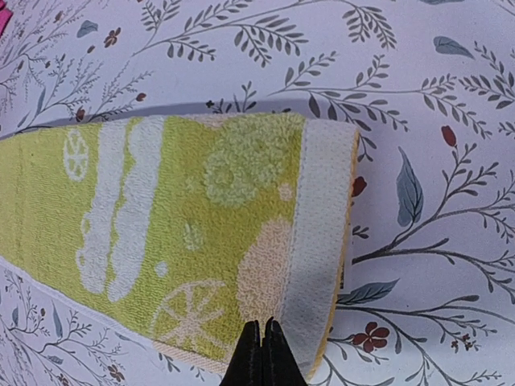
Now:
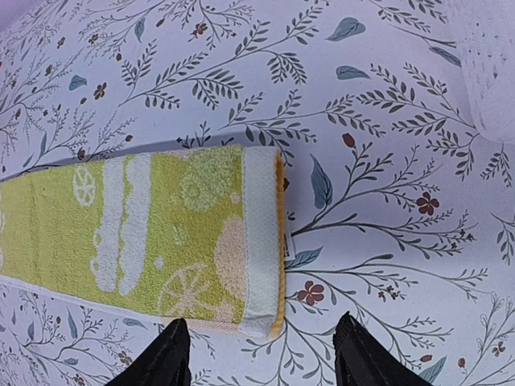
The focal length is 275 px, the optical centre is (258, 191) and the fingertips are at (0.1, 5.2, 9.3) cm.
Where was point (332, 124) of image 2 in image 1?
[429, 110]
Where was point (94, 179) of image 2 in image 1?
[88, 147]
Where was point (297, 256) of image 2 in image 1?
[362, 289]
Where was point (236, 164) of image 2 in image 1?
[294, 142]
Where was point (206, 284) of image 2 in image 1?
[218, 310]
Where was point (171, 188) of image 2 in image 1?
[190, 168]
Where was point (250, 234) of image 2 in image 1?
[300, 250]
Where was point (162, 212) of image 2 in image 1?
[171, 201]
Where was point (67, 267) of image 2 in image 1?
[50, 253]
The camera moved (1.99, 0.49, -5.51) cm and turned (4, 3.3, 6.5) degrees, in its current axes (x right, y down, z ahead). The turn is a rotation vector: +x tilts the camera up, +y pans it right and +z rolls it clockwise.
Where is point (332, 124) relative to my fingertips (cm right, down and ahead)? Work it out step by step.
In image 1: (429, 110)
Lens distortion: too large to triangulate
Depth by eye ≈ 16.5 cm
Right of the camera ≈ 4.6 cm
Down from the camera ≈ -4.2 cm
From the fingertips = (right, down, depth) - fingertips = (4.6, -4.2, 16.5) - (0.1, 5.2, 9.3) = (4.5, -9.4, 7.2) cm
Would closing now pinch that exact spot? no
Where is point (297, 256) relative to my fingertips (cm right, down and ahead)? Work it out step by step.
In image 1: (362, 289)
Lens distortion: too large to triangulate
Depth by eye ≈ 16.1 cm
Right of the camera ≈ 2.3 cm
Down from the camera ≈ 4.0 cm
From the fingertips = (right, down, depth) - fingertips = (2.3, 4.0, 16.1) - (0.1, 5.2, 9.3) = (2.2, -1.2, 6.8) cm
Would closing now pinch that exact spot? no
